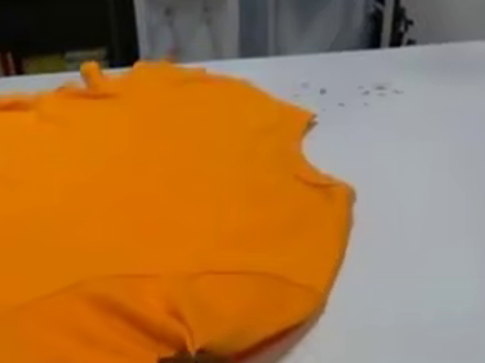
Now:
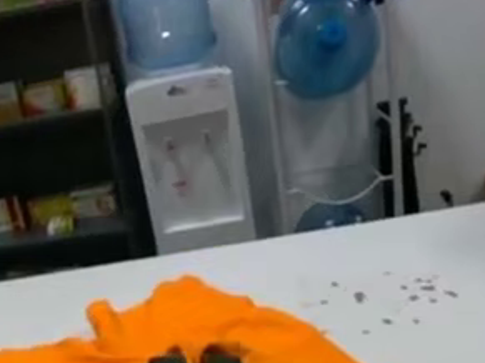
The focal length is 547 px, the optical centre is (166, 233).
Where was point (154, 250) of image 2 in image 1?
hidden
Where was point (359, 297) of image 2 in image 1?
[322, 91]
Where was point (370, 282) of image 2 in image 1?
[334, 82]
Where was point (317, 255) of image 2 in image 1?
[295, 69]
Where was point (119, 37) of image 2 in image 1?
out of view
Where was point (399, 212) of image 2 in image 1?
hidden
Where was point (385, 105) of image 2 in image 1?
out of view
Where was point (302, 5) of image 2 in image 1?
out of view
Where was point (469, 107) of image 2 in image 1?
[463, 9]
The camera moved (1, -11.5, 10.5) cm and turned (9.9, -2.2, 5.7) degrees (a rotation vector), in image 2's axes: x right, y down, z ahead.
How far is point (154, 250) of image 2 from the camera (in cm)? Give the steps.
In image 1: hidden, so can't triangulate
Depth ≈ 181.4 cm
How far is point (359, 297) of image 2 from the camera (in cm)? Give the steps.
In image 1: (322, 91)
Lens distortion: small
With the camera's turn undone = (322, 91) rotated by (-9.9, 2.2, -5.7) degrees = (330, 172)
Shift in y = 172 - 297 = -125 px
Pixels from centre = 172 - 233 = -61 px
Depth = (focal length × move down - pixels from centre × move ahead) / shift = (547 × (-11.5) - (-61) × 10.5) / (-125) = (-6290.5 - (-640.5)) / (-125) = -5650 / (-125) = 45.2 cm
